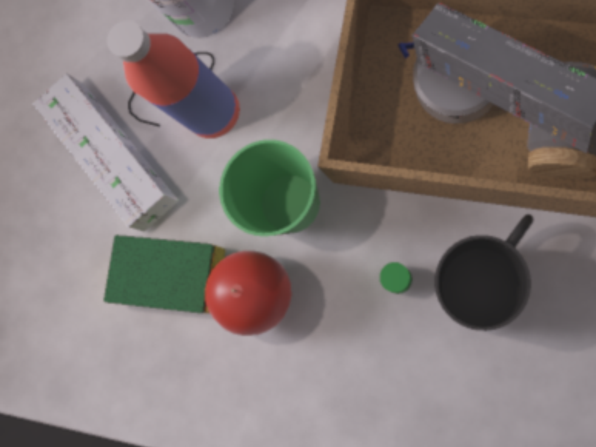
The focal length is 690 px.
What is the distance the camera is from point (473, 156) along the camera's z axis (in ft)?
2.172

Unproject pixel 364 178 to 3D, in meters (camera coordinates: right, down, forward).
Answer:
(0.062, -0.042, 0.639)

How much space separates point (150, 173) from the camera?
0.717 m

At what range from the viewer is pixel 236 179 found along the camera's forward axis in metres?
0.654

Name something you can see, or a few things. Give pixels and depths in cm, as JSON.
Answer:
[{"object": "sponge", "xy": [160, 273], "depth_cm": 68.5}, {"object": "box", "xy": [105, 153], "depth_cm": 72.1}]

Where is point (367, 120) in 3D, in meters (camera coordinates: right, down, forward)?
(0.070, -0.104, 0.693)

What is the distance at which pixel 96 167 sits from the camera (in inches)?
28.38

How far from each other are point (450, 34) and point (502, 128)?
0.120 m

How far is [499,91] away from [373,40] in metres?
0.175

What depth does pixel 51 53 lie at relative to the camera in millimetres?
796

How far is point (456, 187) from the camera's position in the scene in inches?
23.77

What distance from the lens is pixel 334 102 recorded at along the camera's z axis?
62.9 centimetres

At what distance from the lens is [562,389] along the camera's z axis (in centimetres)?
61.5
